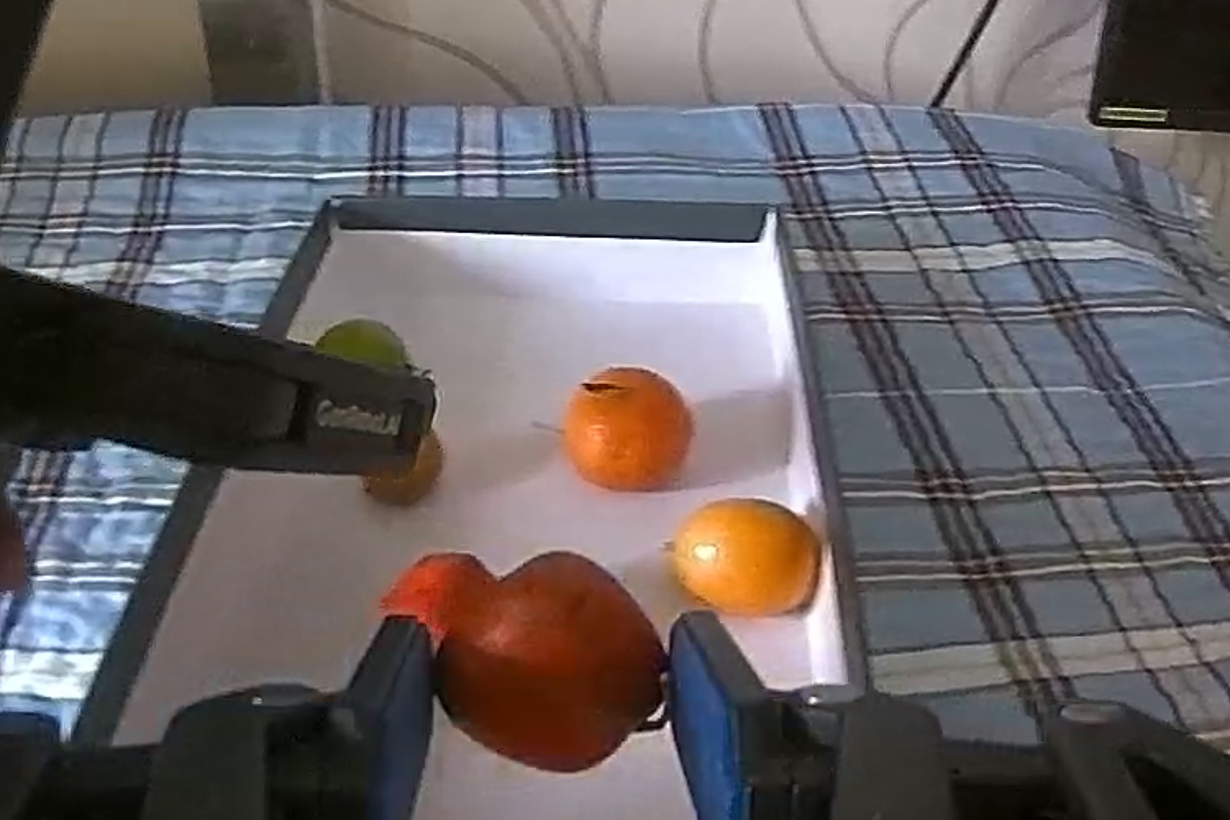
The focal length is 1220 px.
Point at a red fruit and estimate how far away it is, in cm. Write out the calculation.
Position in the image: (548, 674)
Edge pixels: (471, 735), (631, 596)
Size in the image = sqrt((631 - 471)^2 + (735 - 596)^2) = 212 px
Physical size ≈ 2.4 cm
Distance from the camera = focal length * physical size / size in the image = 1220 * 2.4 / 212 = 13.8 cm
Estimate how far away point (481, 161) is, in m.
0.547
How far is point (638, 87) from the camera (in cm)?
71.9
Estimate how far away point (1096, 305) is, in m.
0.450
